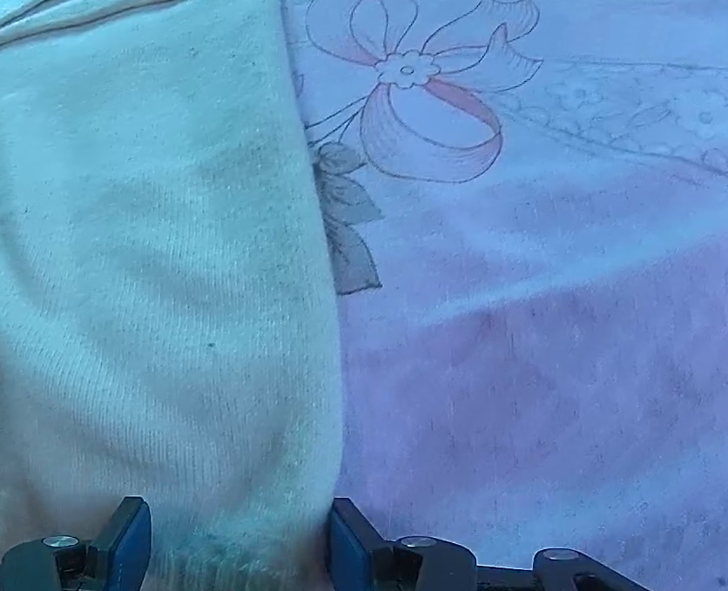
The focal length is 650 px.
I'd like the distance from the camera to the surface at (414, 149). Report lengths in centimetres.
approx. 19.9 cm
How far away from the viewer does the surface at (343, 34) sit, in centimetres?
approx. 24.6 cm
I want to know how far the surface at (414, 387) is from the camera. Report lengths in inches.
approx. 6.1 in
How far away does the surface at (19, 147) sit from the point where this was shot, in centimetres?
approx. 24.8 cm
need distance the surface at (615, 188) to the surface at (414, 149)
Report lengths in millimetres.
approx. 63 mm
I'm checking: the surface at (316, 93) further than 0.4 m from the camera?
no
